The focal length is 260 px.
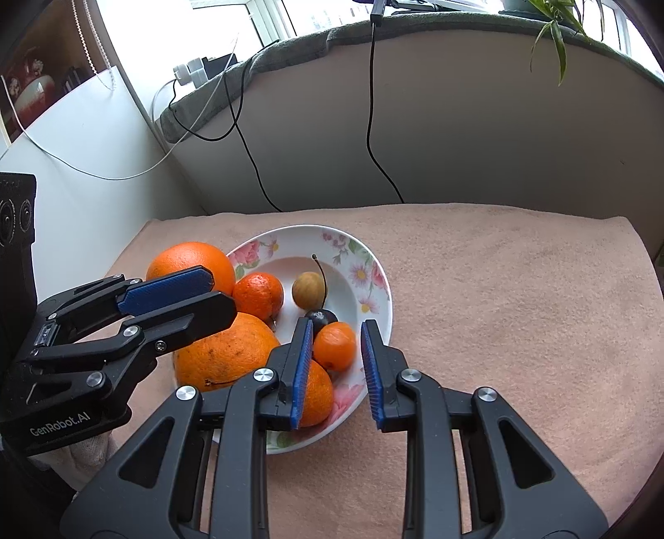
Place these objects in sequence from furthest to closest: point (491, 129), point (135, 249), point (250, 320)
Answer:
point (135, 249) > point (491, 129) > point (250, 320)

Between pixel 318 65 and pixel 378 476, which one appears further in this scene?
pixel 318 65

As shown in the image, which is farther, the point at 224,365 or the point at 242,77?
the point at 242,77

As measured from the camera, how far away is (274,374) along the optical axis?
0.256 ft

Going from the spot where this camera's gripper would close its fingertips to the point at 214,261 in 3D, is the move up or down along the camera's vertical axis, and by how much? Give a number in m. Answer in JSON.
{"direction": "up", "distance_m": 0.037}

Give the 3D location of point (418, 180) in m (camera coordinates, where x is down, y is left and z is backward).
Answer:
(-0.124, -0.127, -0.359)

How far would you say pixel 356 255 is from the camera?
0.182 meters

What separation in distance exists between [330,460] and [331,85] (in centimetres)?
39.3

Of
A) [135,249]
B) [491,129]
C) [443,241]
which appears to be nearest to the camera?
[443,241]

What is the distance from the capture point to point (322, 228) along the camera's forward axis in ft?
0.672

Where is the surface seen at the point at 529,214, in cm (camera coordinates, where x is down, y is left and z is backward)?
(-4.6, -18.6, -18.8)

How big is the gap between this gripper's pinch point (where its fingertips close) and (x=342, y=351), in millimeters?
13

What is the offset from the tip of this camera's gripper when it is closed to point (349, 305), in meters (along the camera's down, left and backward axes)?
(-0.007, -0.009, -0.042)

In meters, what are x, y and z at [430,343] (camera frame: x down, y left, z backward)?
(0.053, -0.062, -0.152)

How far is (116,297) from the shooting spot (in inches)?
4.06

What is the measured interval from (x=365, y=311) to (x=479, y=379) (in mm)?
86

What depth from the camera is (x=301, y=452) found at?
4.94 inches

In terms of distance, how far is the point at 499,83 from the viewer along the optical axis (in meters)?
0.206

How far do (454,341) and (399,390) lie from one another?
0.303 ft

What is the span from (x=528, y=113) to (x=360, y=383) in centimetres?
36.2

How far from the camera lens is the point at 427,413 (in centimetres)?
5.9

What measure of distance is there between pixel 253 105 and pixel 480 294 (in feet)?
1.298

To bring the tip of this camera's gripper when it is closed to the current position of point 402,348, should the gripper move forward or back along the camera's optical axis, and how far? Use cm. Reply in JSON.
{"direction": "forward", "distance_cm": 2.7}

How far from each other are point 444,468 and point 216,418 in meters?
0.066

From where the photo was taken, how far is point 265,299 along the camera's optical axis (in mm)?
175

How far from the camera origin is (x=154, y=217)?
0.484 metres
